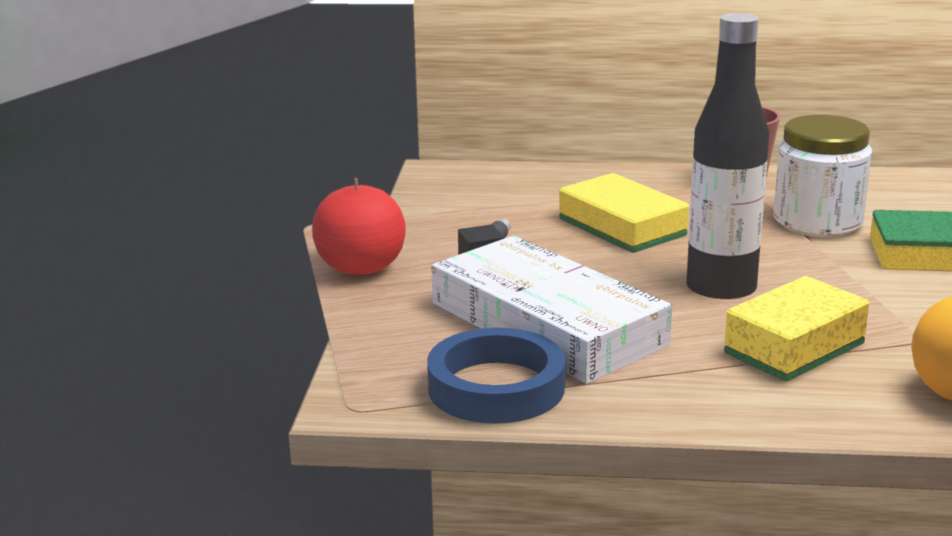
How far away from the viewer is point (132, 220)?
3372 mm

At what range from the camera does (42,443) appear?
94.00 inches

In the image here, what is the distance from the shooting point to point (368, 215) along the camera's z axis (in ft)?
3.62

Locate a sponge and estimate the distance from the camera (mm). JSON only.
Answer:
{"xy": [796, 327], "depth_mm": 955}

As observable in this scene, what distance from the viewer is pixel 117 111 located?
166.98 inches

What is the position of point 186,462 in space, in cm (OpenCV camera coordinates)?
(-51.8, 34.8, 232.0)

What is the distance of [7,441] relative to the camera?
94.37 inches

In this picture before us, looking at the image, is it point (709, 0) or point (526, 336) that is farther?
point (709, 0)

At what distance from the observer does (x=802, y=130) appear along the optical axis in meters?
1.19

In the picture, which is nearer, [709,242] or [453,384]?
[453,384]

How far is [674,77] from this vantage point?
153.7cm

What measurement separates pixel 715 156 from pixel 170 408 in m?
1.69

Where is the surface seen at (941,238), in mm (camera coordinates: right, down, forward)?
(404, -25, 1124)

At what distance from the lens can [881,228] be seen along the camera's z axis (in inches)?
45.14

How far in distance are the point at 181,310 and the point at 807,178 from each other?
1962 millimetres

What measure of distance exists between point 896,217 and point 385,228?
0.46m

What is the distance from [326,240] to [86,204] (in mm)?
2551

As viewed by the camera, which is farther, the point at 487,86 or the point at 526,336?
the point at 487,86
